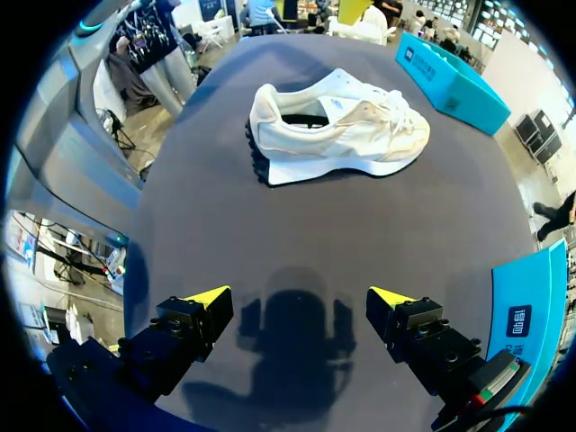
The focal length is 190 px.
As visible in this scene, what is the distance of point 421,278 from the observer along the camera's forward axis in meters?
0.208

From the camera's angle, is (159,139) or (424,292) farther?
(159,139)

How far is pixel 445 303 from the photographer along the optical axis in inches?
7.60

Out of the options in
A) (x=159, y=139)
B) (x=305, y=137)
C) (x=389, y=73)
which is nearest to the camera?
(x=305, y=137)

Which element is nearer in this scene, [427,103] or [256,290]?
[256,290]

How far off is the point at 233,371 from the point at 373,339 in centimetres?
17.7

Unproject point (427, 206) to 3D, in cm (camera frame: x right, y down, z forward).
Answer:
(19.4, -2.3, 24.4)

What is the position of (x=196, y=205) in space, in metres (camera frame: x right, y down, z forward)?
(-0.150, -0.023, 0.243)

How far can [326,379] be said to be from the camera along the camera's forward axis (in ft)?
0.549

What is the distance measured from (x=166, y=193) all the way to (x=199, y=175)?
0.065 metres

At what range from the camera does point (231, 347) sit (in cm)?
18.0

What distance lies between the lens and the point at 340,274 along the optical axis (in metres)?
0.213

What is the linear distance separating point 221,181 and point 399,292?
286 mm

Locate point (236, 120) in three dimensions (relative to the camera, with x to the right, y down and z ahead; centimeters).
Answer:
(-12.0, -18.9, 30.3)

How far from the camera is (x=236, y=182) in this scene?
0.838 ft

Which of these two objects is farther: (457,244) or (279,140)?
(457,244)

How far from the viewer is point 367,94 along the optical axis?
195 mm

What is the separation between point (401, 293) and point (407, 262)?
4.2 cm

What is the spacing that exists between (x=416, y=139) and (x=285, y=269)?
0.854ft

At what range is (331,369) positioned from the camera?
17.2cm

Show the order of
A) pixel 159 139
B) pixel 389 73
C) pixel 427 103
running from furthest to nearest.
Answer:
pixel 159 139 > pixel 389 73 > pixel 427 103

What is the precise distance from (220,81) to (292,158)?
395 mm

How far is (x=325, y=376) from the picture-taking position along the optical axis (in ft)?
0.553
